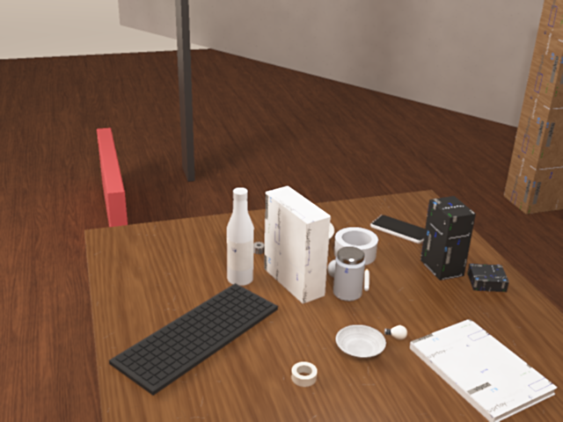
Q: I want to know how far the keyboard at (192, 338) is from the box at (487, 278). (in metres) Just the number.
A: 0.70
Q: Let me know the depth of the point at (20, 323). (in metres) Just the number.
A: 2.53
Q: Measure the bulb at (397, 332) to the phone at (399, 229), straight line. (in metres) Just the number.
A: 0.46
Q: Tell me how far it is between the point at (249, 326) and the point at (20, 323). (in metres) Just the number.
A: 1.40
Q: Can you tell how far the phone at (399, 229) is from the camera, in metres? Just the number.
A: 1.84
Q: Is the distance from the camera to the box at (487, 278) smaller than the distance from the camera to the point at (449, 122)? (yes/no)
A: Yes.
